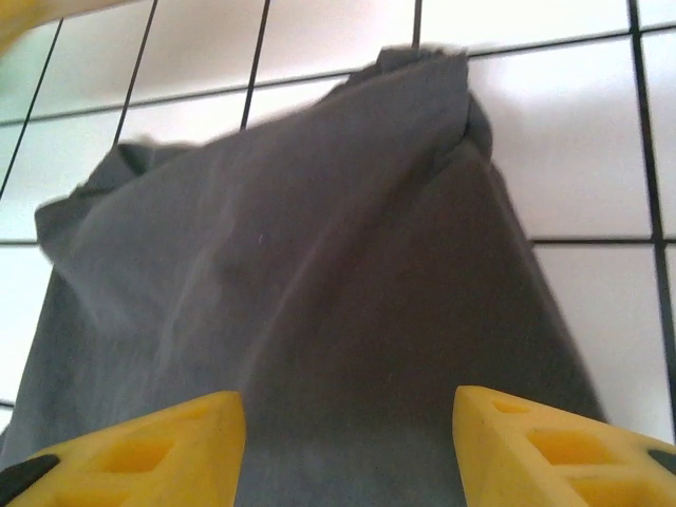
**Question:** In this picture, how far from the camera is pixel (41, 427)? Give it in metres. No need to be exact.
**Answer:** 0.19 metres or so.

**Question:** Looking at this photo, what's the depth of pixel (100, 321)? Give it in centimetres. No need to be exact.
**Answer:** About 20 centimetres.

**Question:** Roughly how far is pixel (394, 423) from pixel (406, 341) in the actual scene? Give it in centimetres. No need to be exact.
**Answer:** 3 centimetres or so.

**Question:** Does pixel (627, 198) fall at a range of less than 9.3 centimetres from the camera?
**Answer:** no

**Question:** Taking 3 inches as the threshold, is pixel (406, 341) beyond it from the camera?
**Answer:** yes

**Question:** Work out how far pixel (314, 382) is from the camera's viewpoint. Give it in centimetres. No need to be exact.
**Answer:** Looks like 16 centimetres.

